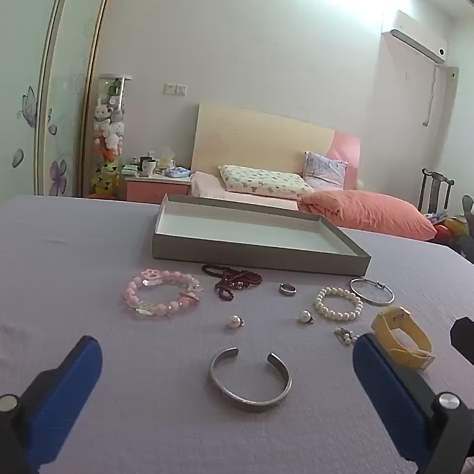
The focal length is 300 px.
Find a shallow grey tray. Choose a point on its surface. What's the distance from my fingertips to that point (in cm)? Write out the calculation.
Where the fingertips would meet: pixel (228, 333), depth: about 13.1 cm
Shallow grey tray: pixel (260, 256), depth: about 40.9 cm
Ahead = object depth - fingertip depth = 40.9 - 13.1 = 27.8 cm
Right of the fingertips: about 4.2 cm
Down from the fingertips: about -3.3 cm
Distance = sqrt(ahead^2 + right^2 + down^2) = sqrt(27.8^2 + 4.2^2 + (-3.3)^2) = 28.3 cm
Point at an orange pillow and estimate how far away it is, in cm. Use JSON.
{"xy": [369, 214], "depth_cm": 141.1}
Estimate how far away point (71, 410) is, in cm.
7.4
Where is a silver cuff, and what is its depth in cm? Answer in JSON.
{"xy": [249, 379], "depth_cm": 23.4}
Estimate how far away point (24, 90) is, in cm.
100.4
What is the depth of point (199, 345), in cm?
26.2
